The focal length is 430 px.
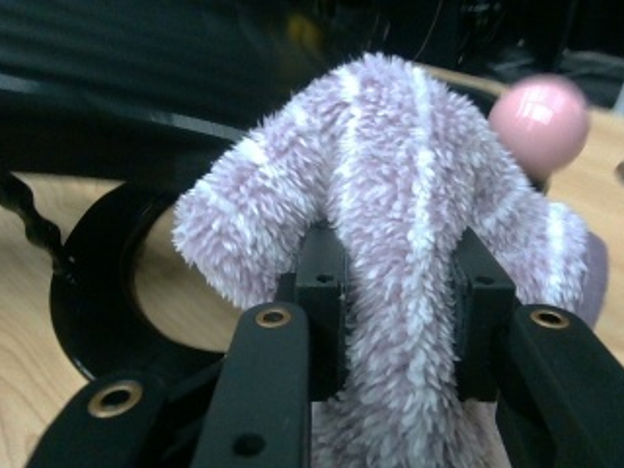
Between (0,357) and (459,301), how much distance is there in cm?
27.8

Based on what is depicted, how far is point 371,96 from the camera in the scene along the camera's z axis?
9.7cm

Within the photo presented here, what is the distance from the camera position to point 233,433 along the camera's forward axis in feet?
0.16

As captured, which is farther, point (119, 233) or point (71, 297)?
point (119, 233)

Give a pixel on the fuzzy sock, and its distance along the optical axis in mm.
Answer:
(400,242), 85 mm

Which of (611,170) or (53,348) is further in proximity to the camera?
(611,170)

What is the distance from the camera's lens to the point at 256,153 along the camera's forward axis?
0.10 metres

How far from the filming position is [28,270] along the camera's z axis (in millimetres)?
309

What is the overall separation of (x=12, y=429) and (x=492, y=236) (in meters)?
0.25

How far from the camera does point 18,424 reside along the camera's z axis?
0.736ft

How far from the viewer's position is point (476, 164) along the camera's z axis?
96 mm

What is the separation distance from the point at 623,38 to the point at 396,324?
2.16m

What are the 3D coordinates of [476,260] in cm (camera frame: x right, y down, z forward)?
(3.3, 0.5, 8.2)

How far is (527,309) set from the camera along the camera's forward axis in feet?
0.23

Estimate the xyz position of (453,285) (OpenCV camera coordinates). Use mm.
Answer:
(28, 10, 83)

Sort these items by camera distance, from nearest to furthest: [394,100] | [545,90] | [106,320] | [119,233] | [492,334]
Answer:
1. [492,334]
2. [394,100]
3. [545,90]
4. [106,320]
5. [119,233]

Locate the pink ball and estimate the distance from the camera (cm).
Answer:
[539,119], 13.0 cm

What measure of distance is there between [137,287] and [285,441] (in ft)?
0.85

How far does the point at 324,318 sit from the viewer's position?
7.6 cm
